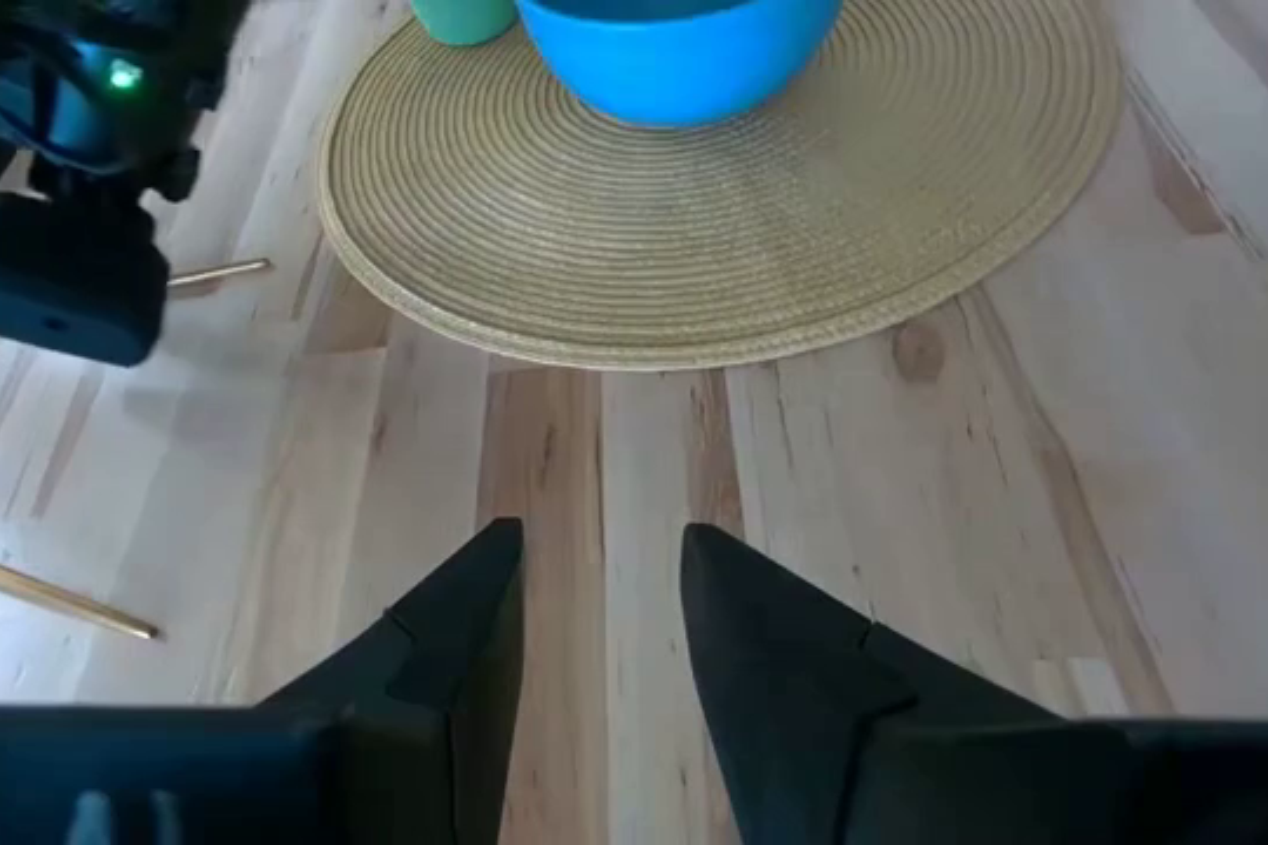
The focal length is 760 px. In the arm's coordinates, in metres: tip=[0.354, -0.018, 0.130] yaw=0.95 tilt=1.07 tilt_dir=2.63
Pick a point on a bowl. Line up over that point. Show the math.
Bowl: pixel (670, 62)
Spot straight below the gripper: (677, 796)
Gap right in the picture ~ 0.029 m
Gap up in the picture ~ 0.247 m
Picture right, in the arm's axes = (cos(yaw), sin(yaw)) = (cos(0.95), sin(0.95)) = (0.582, 0.813)
Picture up, in the arm's axes = (-sin(yaw), cos(yaw)) = (-0.813, 0.582)
Move = gap right * picture right + gap up * picture up = 0.029 * (0.582, 0.813) + 0.247 * (-0.813, 0.582) = (-0.184, 0.167) m
New position = tip + move = (0.354, -0.018) + (-0.184, 0.167) = (0.170, 0.149) m
Distance to move = sqrt((-0.184)**2 + 0.167**2) = 0.248 m
Lined up to begin with (within 0.02 m)? 0.248 >= 0.02, so no
